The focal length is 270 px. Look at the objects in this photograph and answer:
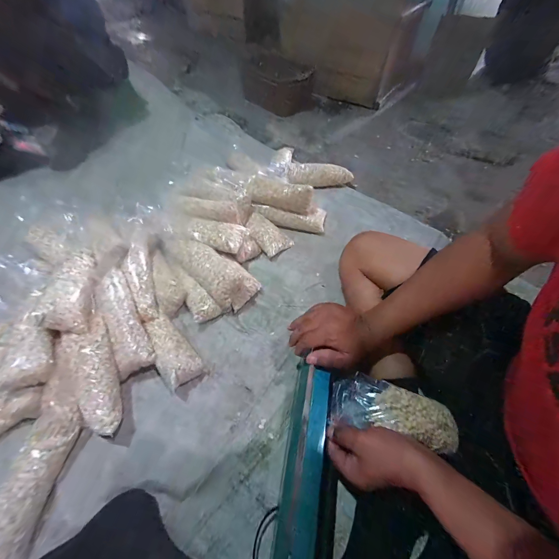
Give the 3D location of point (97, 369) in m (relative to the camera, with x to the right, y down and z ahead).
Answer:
(-0.327, 0.162, 0.485)

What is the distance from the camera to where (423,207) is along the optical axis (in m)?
0.871

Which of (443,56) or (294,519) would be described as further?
(443,56)

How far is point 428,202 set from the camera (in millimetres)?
885

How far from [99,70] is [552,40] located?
2.024 metres

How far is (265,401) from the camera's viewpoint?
537 mm

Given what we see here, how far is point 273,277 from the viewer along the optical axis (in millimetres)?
696

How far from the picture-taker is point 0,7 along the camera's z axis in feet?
2.889

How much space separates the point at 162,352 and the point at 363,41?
1.544 metres

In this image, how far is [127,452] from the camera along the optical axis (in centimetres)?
48.2

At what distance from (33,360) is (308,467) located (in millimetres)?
523

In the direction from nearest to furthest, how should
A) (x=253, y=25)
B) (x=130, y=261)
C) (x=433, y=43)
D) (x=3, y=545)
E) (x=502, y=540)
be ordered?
(x=502, y=540), (x=3, y=545), (x=130, y=261), (x=433, y=43), (x=253, y=25)

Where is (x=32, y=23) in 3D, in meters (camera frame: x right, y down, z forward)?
(-0.850, -0.881, 0.929)

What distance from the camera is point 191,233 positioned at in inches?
26.91

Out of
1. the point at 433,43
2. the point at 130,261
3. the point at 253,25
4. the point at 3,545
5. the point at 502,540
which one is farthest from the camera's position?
the point at 253,25

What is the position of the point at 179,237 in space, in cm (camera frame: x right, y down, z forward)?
(-25.2, -10.6, 68.1)

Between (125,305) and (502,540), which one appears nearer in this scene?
(502,540)

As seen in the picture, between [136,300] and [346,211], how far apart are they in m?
0.621

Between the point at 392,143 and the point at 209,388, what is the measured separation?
3.628 ft

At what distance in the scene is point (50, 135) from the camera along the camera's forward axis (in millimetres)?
1108

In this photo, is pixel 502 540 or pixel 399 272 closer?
pixel 502 540

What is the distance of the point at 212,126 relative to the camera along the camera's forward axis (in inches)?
43.36

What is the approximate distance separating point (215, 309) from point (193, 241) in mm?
180
